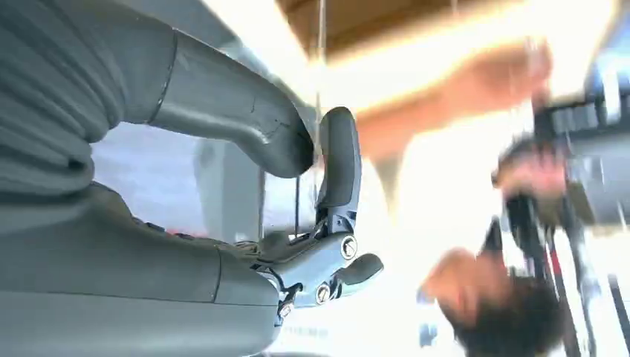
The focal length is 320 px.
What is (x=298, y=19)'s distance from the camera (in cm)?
21.4

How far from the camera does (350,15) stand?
215mm

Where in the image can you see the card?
(319, 158)
